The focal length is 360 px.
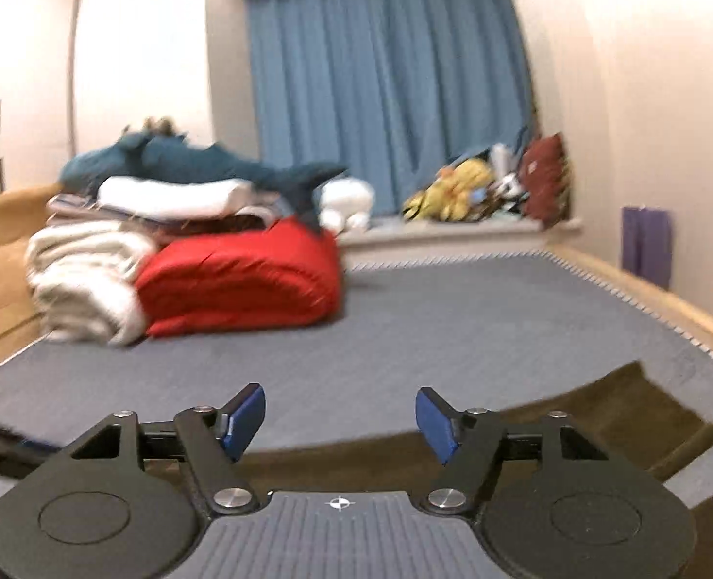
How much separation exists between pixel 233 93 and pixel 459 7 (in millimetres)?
1414

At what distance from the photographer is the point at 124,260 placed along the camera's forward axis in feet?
3.083

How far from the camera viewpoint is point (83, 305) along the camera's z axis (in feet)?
3.026

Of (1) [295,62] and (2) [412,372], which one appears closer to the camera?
(2) [412,372]

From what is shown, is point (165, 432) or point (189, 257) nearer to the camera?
point (165, 432)

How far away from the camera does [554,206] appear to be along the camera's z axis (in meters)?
1.267

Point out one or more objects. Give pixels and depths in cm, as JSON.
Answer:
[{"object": "pants", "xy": [625, 409], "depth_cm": 41.0}]

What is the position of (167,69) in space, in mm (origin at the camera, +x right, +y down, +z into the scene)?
(-809, -977, 1214)

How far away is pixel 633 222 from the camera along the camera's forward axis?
0.962 meters

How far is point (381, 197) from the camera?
6.478 ft

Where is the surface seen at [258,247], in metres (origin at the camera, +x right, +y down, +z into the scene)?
(-0.250, -0.108, 0.901)

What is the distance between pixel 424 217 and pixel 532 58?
0.963m

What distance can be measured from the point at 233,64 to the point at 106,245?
46.41 inches

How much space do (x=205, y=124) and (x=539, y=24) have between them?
1495mm

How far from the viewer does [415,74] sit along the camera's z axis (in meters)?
1.787

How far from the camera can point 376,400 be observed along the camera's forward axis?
0.581 meters

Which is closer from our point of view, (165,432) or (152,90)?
(165,432)

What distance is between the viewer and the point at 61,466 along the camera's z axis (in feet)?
0.161
